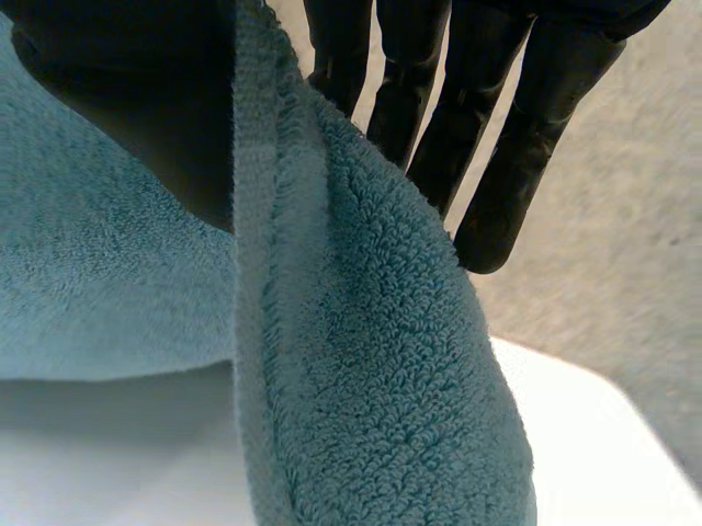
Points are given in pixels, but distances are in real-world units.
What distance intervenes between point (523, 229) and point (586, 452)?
299 mm

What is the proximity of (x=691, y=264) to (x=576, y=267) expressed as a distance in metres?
0.141

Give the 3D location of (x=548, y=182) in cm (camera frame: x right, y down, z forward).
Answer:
(27.6, -10.6, 58.9)

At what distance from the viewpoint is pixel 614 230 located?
0.582m

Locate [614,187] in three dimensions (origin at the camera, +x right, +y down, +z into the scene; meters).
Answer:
(0.357, -0.095, 0.571)

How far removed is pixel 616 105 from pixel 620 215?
143 millimetres

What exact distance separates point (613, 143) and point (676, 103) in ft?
0.263

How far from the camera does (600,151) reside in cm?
56.6

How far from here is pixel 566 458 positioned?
0.404 metres

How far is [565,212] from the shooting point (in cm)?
59.2

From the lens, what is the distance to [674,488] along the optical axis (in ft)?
1.338

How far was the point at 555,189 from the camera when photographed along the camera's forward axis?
58.9cm

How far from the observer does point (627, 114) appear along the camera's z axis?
1.805 ft

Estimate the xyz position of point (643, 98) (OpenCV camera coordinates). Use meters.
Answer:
(0.375, -0.205, 0.542)

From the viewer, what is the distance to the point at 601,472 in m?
0.398

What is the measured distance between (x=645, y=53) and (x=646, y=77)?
0.094ft

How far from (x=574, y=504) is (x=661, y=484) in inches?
5.16

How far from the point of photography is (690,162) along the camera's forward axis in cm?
54.5
